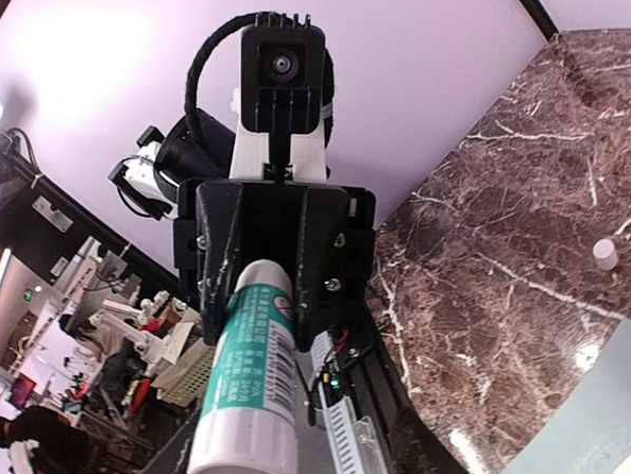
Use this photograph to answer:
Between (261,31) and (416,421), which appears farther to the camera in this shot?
(261,31)

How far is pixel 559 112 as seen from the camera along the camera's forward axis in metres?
0.47

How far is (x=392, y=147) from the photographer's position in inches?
27.74

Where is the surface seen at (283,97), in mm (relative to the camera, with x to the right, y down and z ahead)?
(-14, -60, 150)

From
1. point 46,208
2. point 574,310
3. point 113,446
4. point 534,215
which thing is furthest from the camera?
point 113,446

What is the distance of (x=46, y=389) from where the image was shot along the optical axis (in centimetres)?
244.3

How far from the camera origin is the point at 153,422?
119.02 inches

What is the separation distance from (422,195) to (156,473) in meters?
0.66

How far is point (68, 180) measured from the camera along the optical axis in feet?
2.08

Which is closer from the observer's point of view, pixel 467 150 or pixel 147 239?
pixel 467 150

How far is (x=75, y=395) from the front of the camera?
2674 millimetres

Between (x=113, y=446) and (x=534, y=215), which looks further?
(x=113, y=446)

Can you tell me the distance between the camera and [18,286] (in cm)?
371.3

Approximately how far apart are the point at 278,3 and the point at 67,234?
709 mm

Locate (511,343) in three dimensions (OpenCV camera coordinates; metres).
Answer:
(0.208, 0.112, 0.337)

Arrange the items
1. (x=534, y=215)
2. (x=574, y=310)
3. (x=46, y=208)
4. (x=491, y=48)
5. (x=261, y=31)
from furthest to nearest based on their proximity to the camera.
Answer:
(x=46, y=208)
(x=491, y=48)
(x=534, y=215)
(x=574, y=310)
(x=261, y=31)

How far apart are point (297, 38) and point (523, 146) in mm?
508

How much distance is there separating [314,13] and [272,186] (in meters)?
0.58

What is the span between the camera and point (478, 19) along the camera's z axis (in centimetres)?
62.7

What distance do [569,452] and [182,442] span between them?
31.0cm

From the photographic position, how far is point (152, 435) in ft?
9.34

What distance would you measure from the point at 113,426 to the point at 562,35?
3.73m

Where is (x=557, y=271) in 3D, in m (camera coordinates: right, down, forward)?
(0.267, 0.037, 0.341)
